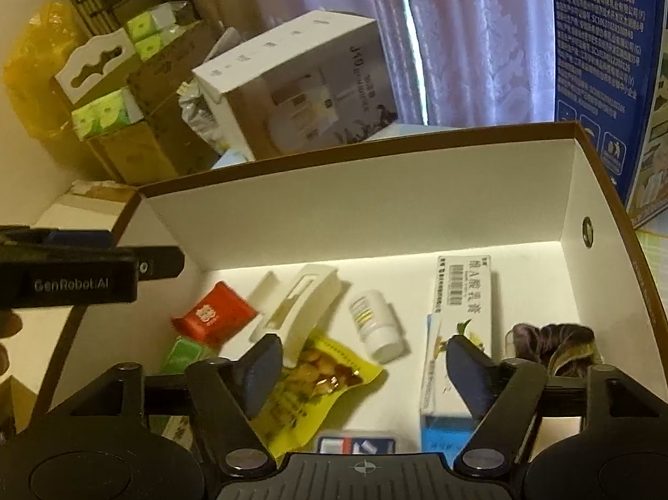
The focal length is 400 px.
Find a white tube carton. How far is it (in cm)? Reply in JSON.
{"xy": [460, 299], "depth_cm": 26.0}
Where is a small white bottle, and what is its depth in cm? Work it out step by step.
Position in the image: (379, 321)
Opposite edges: (361, 291), (394, 361)
Size in the image = sqrt((394 - 361)**2 + (361 - 291)**2) = 77 px
True size ~ 5.7 cm
Depth = focal length * true size / size in the image = 400 * 5.7 / 77 = 29.6 cm
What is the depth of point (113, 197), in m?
1.104
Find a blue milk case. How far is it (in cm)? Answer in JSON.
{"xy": [652, 35], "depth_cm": 16.1}
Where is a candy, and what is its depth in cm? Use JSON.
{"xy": [214, 315], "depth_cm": 31.3}
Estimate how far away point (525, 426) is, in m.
0.066
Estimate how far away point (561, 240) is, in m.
0.299
